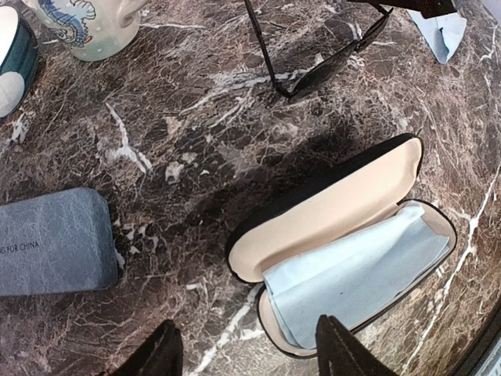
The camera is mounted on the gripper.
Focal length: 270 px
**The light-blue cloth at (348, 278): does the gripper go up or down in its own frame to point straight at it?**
Down.

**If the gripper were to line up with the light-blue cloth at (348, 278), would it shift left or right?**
Right.

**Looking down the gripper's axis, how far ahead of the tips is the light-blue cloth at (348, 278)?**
Approximately 70 mm.

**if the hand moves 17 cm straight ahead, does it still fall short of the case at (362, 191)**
No.

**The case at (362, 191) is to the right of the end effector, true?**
Yes.

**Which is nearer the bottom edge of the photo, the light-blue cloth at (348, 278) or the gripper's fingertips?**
The gripper's fingertips.

